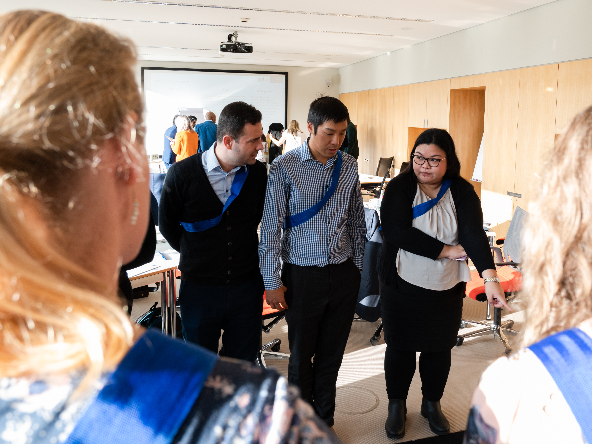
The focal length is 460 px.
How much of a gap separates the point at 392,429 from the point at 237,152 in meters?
1.64

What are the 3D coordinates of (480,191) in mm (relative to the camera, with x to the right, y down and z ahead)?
(2926, -492, 7270)

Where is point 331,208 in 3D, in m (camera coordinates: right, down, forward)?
(0.18, -0.07, 2.32)

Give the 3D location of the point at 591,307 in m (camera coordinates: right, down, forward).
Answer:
(0.48, 0.14, 0.74)

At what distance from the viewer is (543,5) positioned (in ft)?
17.7

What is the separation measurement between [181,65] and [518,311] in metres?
9.88

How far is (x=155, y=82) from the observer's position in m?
11.3

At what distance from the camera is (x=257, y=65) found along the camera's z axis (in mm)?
11780

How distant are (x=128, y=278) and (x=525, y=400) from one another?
6.89 feet

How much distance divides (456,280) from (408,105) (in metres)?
6.74

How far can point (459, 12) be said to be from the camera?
5869mm

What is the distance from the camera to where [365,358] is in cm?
336

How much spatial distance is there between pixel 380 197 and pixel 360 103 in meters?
5.43

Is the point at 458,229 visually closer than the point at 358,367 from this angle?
Yes

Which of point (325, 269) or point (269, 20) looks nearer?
point (325, 269)

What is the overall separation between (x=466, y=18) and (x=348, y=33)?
192 centimetres

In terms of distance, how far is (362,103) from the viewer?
10637 millimetres

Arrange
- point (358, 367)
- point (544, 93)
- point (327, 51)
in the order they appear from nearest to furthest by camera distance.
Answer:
point (358, 367) < point (544, 93) < point (327, 51)

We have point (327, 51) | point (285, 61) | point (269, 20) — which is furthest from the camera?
point (285, 61)

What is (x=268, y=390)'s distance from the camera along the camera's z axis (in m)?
0.46

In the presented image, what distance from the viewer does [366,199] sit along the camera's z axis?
26.9 ft

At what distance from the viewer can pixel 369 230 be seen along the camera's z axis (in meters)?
3.54

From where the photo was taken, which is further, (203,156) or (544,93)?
(544,93)
